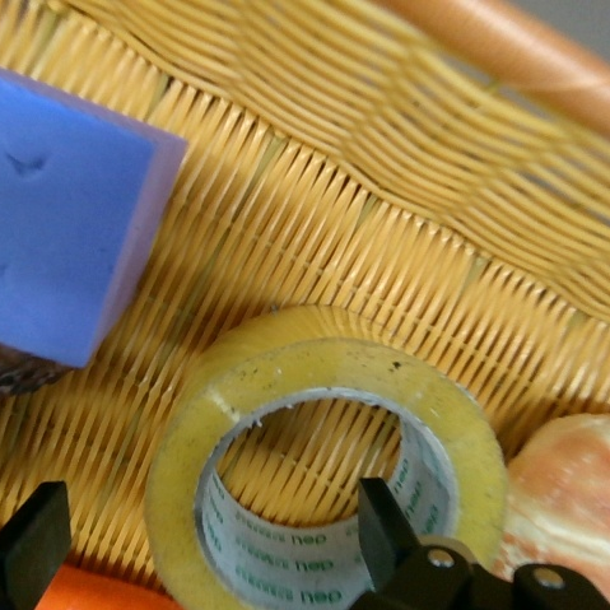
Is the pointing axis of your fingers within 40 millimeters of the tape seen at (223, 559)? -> Yes.
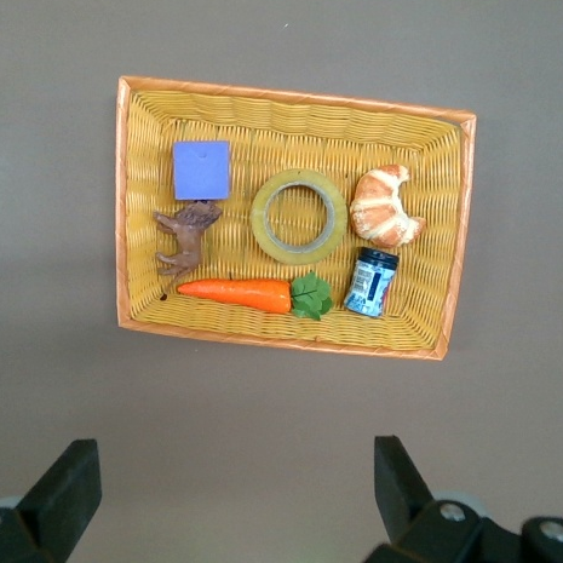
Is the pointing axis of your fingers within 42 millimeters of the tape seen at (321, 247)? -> No.
